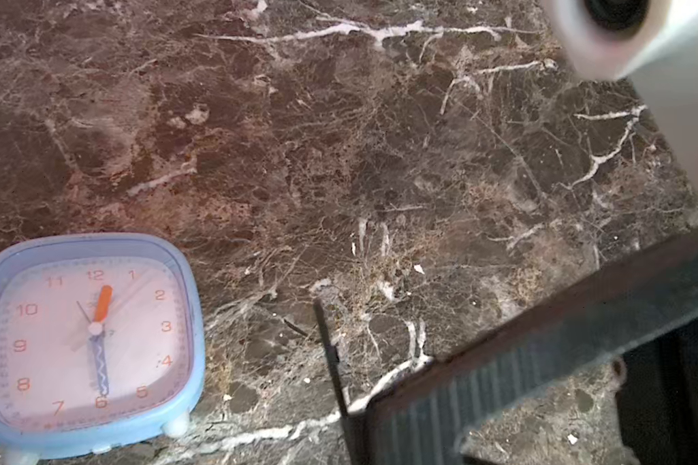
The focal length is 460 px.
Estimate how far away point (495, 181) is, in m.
0.380
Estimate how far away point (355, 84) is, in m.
0.357
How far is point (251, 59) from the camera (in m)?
0.330
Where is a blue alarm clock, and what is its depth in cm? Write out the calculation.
Pixel: (83, 360)
Edge pixels: (57, 237), (107, 450)
Span in the image = sqrt((107 - 57)^2 + (450 - 237)^2) = 219 px
True span ≈ 9.5 cm
Distance = focal length * true span / span in the image = 460 * 9.5 / 219 = 20.0 cm
